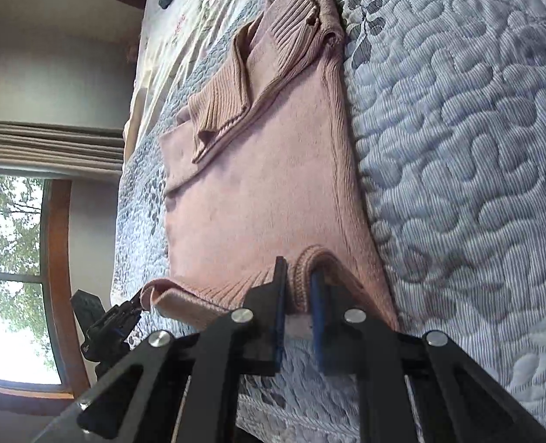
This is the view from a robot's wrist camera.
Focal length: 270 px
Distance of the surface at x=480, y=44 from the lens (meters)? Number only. 0.098
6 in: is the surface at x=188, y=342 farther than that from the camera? Nope
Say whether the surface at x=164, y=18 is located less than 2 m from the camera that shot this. Yep
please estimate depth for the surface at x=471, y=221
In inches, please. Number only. 4.7
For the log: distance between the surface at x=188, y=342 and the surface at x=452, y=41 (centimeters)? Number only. 21.3
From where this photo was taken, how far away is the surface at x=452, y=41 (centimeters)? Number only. 11.3
